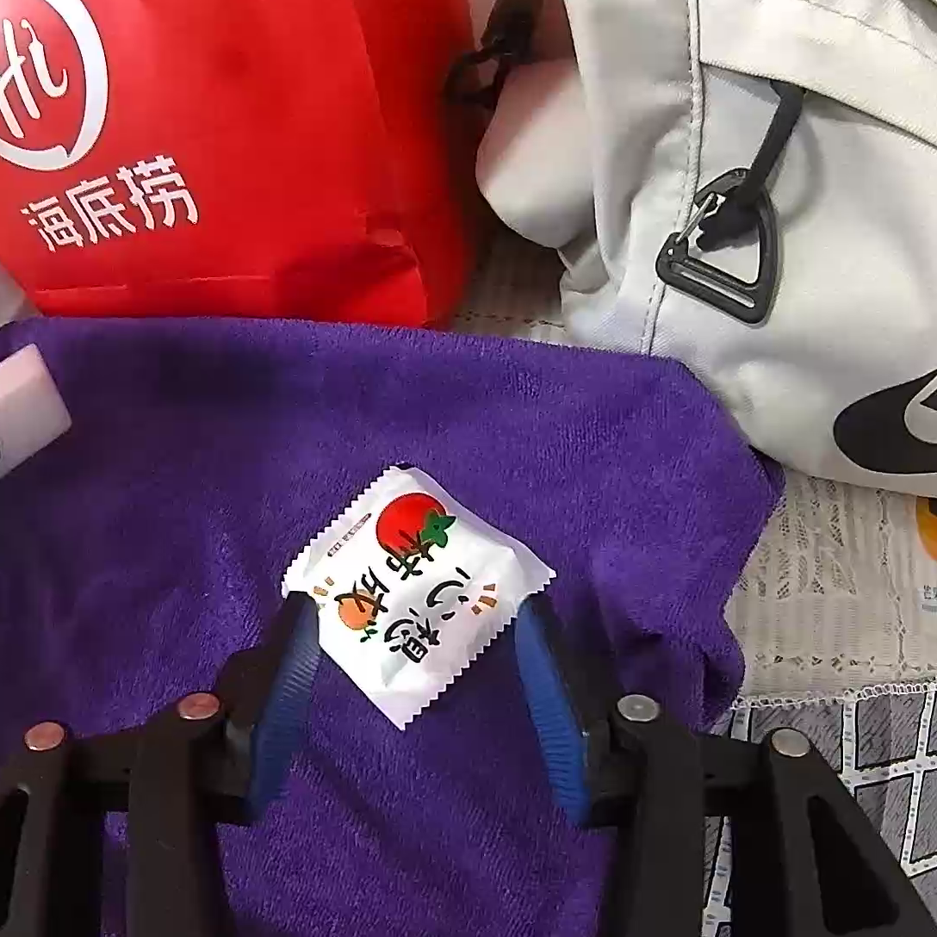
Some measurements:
Placing a thin print of this photo face up on a lightbox and looking down, which side would the grey Nike waist bag located at (802,151) appear on: right or left?
Right.
If the image centre were the origin and the x-axis pointed left, would the grey Nike waist bag located at (802,151)'s x value be negative or positive?
Negative.
